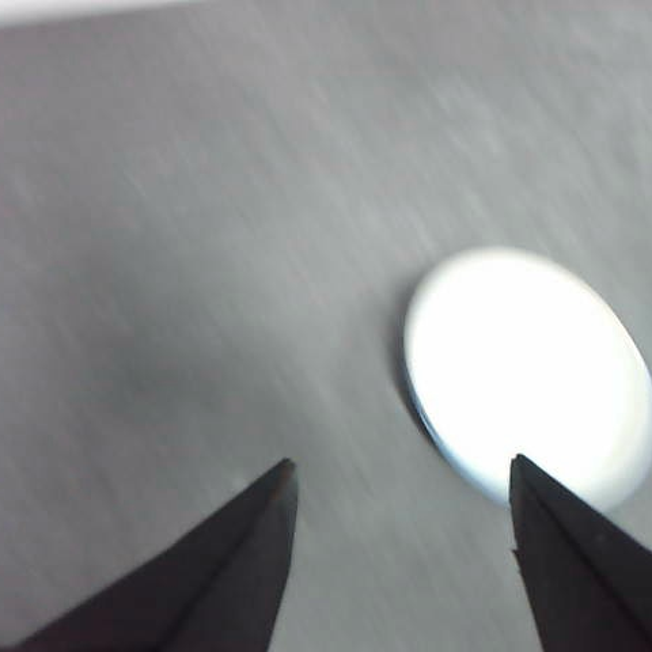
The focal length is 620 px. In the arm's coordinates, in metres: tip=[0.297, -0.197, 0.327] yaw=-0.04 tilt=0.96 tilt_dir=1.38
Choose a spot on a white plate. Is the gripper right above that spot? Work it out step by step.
White plate: pixel (533, 375)
Where the gripper would land: (306, 649)
Offset right in the image ~ 0.163 m
Offset up in the image ~ 0.197 m
Image right, in the arm's axes = (cos(yaw), sin(yaw)) = (cos(-0.04), sin(-0.04)) = (0.999, -0.040)
Image up, in the arm's axes = (-sin(yaw), cos(yaw)) = (0.040, 0.999)
Move = offset right * image right + offset up * image up = 0.163 * (0.999, -0.040) + 0.197 * (0.040, 0.999) = (0.171, 0.190) m
Goal = tip + move = (0.297, -0.197) + (0.171, 0.190) = (0.468, -0.007) m
Length of the move = sqrt(0.171**2 + 0.190**2) = 0.256 m
Lined up (within 0.02 m)? 0.256 >= 0.02, so no
